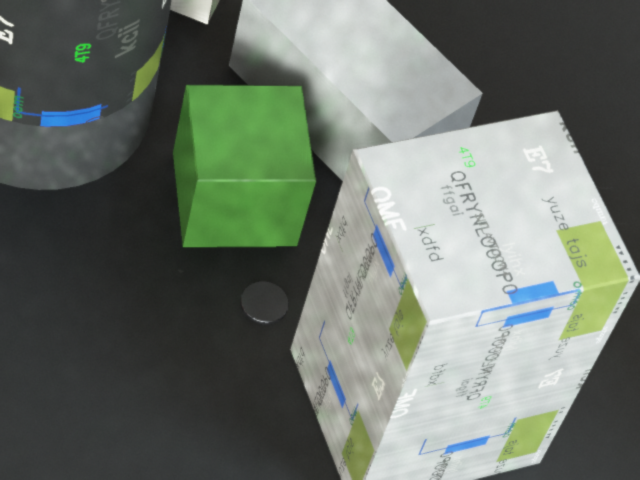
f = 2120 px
How much is the distance from the box located at (x=459, y=301) to the block located at (x=352, y=72)? Answer: Approximately 0.175 meters
How far is the block located at (x=352, y=72) from me, looking through this camera? Answer: Approximately 0.802 meters
Checking: how far is the box located at (x=459, y=301) from my camera right now? Answer: Approximately 0.651 meters
Verify: pixel (x=381, y=266) has smaller depth from the camera than the coin located at (x=264, y=302). True or false? Answer: True
